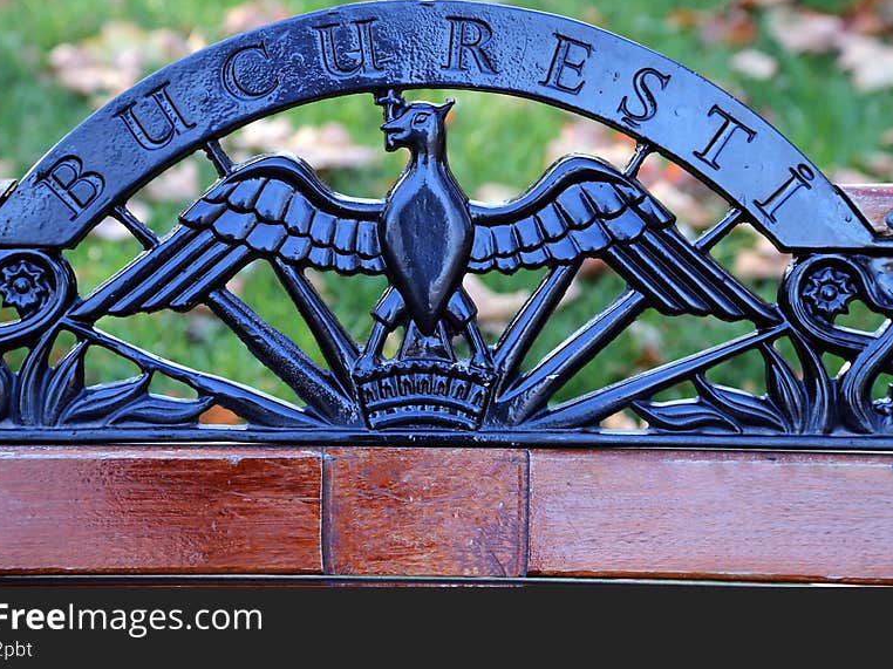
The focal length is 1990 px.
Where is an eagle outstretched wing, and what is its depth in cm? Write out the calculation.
Position in the image: (244, 237)
Edges: (73, 312), (380, 202)
Span in pixels = sqrt((380 - 73)^2 + (312 - 202)^2) = 326 px
Real span: about 17.1 cm
Depth = focal length * real span / span in pixels = 1990 * 17.1 / 326 = 104.4 cm
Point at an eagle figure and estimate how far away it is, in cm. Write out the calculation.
Position in the image: (423, 238)
Edges: (90, 294), (761, 304)
Span in pixels = sqrt((761 - 90)^2 + (304 - 294)^2) = 671 px
Real span: about 35.1 cm
Depth = focal length * real span / span in pixels = 1990 * 35.1 / 671 = 104.1 cm
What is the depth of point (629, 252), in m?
1.052
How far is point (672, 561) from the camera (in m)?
1.085
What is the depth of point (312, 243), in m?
1.042
